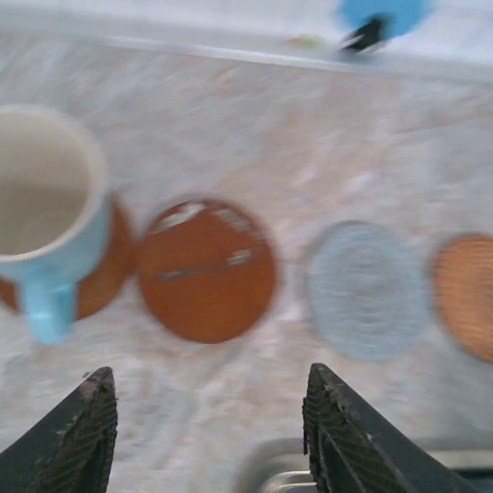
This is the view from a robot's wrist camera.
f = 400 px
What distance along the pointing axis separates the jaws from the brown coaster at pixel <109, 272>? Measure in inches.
7.0 in.
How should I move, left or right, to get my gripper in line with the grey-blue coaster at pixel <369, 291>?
Right.
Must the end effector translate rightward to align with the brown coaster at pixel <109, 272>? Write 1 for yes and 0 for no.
0
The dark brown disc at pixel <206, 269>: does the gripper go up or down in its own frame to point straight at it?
Down.
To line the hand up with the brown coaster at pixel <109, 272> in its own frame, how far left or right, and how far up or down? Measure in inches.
2.8 in to the left, 2.9 in down.
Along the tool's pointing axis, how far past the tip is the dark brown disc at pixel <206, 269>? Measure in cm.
18.7 cm.
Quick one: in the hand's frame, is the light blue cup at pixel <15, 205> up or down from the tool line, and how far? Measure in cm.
2.1 cm down.
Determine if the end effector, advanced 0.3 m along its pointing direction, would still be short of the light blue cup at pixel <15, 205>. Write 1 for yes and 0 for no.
0
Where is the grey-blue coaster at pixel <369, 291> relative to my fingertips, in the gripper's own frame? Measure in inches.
5.0 in to the right, 4.0 in down, 7.6 in forward.
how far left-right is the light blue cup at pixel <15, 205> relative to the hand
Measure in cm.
12.3 cm to the left.
